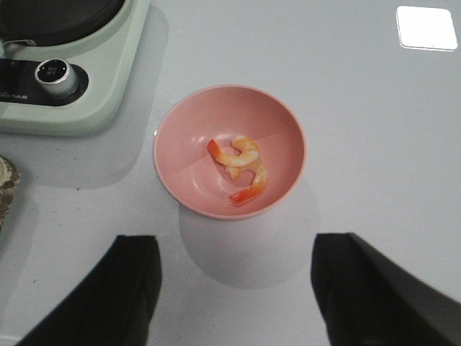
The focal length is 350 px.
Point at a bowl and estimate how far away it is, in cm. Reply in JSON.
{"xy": [218, 113], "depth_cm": 35.5}
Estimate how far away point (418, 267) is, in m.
0.32
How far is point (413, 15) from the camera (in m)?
0.46
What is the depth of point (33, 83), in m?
0.34
